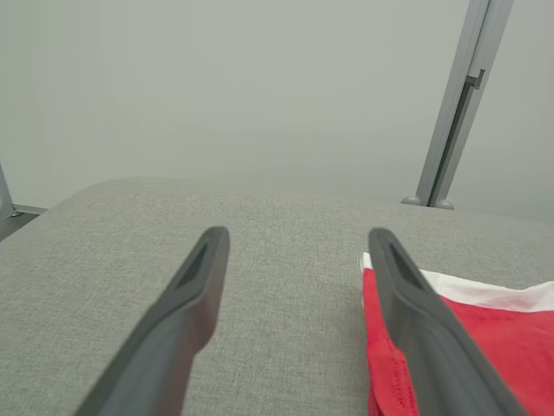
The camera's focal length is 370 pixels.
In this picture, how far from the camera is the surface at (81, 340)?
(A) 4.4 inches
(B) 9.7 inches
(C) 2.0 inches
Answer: B
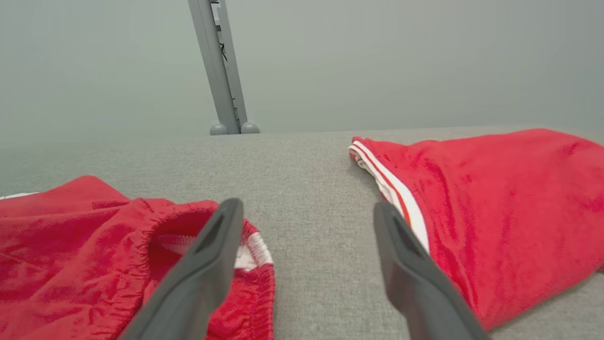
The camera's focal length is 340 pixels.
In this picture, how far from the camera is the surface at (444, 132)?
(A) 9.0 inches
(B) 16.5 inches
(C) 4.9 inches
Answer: B
